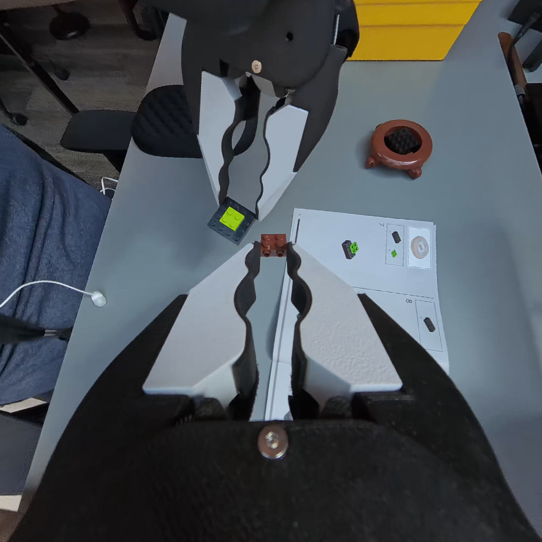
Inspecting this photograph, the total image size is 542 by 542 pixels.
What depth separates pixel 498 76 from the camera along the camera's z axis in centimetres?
37.3

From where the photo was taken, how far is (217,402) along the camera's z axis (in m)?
0.061

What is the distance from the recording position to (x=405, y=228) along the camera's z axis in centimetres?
31.2

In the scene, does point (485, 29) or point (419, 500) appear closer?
point (419, 500)

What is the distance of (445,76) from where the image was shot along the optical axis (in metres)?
0.380

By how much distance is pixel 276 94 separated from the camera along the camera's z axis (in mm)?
149

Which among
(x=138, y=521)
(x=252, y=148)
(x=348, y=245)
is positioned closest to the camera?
(x=138, y=521)

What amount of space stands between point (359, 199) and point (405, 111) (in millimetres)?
171

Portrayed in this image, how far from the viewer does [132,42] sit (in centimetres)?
154.5

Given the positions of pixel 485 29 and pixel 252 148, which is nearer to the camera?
pixel 252 148

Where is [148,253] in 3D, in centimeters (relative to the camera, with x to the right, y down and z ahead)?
(-15.8, -2.3, 32.8)

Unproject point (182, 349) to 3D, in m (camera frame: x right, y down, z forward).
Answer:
(-0.026, 0.023, 0.075)

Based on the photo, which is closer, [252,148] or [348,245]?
[348,245]

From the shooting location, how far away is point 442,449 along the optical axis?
52 millimetres

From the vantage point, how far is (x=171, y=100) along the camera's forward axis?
383 mm

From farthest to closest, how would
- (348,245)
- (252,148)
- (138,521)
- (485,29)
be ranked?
(485,29)
(252,148)
(348,245)
(138,521)

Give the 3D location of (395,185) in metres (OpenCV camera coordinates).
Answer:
(0.168, -0.114, 0.331)

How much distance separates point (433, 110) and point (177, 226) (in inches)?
16.05

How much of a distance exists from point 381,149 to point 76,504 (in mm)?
380

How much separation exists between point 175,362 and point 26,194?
0.351m

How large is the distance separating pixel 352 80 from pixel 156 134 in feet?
1.037

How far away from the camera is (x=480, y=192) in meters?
0.318

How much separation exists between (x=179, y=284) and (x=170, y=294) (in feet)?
0.052
